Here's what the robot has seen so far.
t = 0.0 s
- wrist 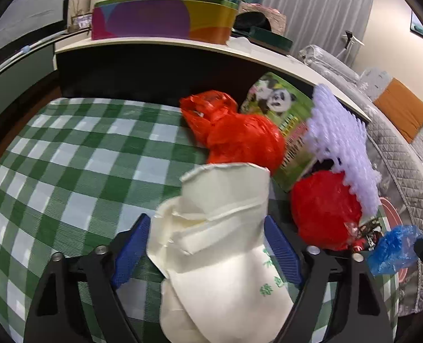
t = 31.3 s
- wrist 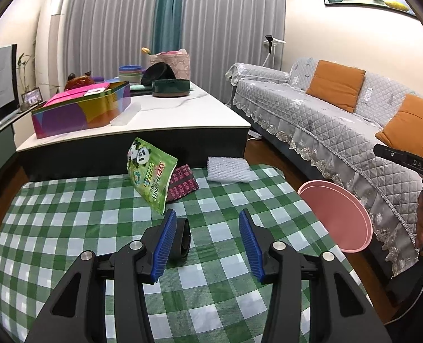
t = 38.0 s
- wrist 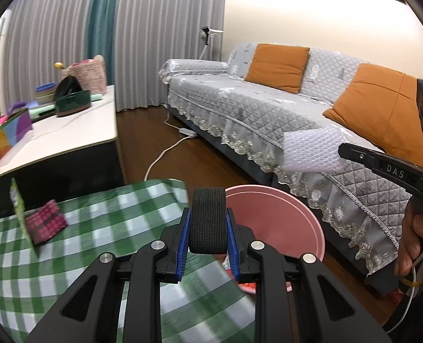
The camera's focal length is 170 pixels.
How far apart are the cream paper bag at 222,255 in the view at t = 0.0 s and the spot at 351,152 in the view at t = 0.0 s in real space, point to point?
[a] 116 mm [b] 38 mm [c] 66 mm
[a]
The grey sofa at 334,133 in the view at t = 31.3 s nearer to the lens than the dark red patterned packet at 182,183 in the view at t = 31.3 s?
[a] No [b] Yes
[a]
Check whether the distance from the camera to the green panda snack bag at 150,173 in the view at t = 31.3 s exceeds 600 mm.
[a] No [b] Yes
[a]
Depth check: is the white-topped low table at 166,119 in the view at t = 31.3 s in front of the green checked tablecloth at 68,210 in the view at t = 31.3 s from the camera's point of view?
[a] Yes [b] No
[b]
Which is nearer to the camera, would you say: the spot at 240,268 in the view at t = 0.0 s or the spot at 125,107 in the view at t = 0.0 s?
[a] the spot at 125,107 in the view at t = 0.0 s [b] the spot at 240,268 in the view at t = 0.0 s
[b]
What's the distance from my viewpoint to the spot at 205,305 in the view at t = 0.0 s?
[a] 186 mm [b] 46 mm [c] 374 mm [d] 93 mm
[d]
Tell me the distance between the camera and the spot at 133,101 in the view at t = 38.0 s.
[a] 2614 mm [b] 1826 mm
[b]
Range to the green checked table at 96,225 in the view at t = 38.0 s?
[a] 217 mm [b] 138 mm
[a]
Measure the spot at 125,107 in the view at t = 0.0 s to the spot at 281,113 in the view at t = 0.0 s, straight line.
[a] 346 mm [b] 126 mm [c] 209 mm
[c]
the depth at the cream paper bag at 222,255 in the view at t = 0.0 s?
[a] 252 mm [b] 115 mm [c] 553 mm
[b]
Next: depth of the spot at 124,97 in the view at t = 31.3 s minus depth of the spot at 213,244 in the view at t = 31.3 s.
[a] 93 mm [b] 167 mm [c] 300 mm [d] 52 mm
[b]
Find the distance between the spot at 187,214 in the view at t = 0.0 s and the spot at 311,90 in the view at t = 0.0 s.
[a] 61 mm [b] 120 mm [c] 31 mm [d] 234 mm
[d]
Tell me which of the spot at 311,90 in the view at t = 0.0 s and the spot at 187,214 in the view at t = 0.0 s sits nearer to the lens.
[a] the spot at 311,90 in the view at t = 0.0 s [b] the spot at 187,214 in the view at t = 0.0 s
[b]
